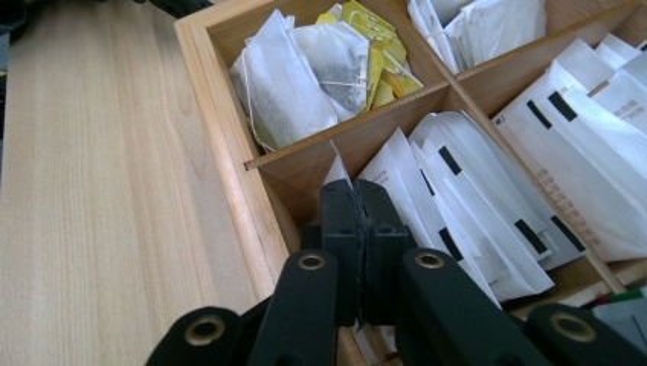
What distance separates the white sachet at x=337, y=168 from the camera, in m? 0.111 meters.
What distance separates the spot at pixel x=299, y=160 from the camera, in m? 0.109 meters.
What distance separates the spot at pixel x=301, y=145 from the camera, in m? 0.104 meters.
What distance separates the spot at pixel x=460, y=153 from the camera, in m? 0.102 meters.
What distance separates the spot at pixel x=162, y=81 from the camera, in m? 0.227 meters.
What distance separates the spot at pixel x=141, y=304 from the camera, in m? 0.166 meters.
